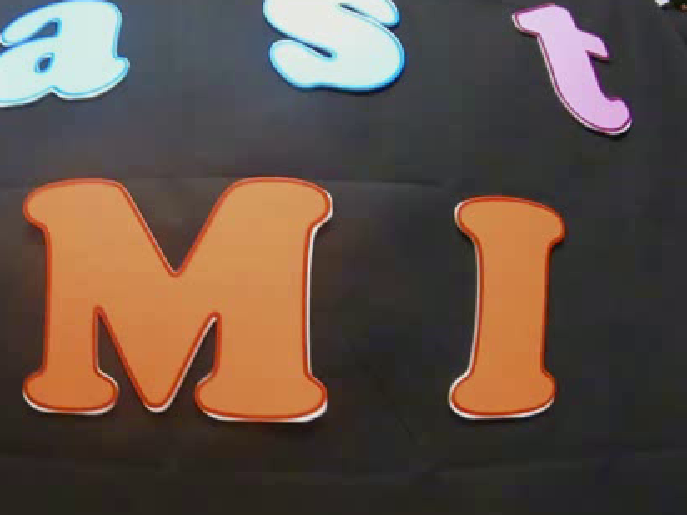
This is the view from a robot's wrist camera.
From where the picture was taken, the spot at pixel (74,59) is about 0.62 meters away.
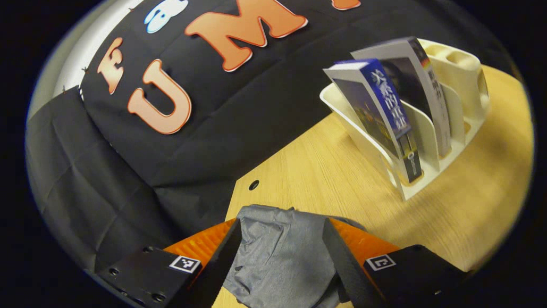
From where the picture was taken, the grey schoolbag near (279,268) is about 0.28 meters away.
